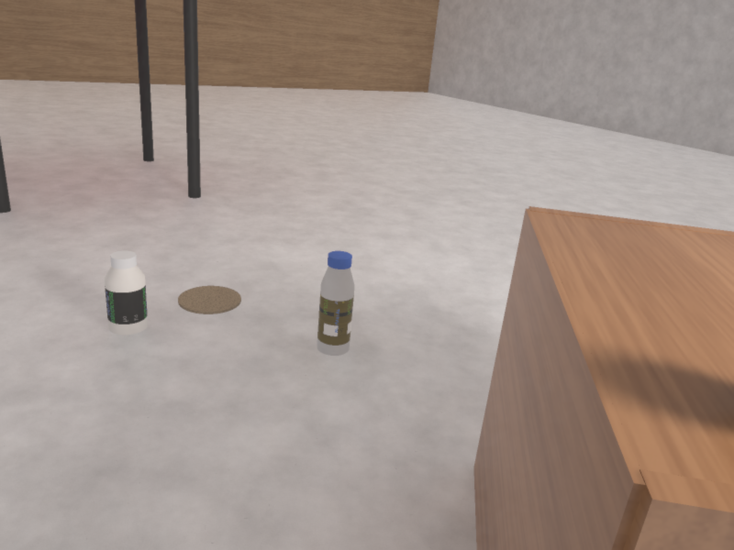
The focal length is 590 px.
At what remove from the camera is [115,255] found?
0.737 m

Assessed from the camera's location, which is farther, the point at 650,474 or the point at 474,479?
the point at 474,479

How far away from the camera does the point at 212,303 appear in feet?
2.794

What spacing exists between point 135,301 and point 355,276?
378 mm

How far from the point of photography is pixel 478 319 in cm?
89.2

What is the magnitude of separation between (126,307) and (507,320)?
490 mm

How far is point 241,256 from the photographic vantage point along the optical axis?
3.423ft

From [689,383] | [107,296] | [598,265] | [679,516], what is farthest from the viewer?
[107,296]

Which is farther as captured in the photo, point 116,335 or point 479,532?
point 116,335

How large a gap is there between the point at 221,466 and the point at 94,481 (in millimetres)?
109

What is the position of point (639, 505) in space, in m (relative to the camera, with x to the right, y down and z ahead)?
(0.086, 0.073, 0.185)

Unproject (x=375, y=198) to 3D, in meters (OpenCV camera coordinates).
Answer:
(0.022, -0.193, 1.486)

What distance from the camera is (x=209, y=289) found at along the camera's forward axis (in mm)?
896

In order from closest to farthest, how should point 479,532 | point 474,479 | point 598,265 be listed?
point 598,265 < point 479,532 < point 474,479

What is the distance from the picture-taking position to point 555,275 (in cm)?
34.4

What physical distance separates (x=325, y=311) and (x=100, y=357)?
0.897 ft

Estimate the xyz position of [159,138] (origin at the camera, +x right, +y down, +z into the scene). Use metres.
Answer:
(-0.682, -0.447, 1.932)

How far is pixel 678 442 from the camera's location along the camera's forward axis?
0.671 feet

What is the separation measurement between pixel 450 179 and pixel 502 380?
134.9 cm

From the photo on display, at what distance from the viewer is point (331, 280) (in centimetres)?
72.1

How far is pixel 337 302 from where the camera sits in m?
0.727

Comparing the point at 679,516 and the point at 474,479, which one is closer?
the point at 679,516
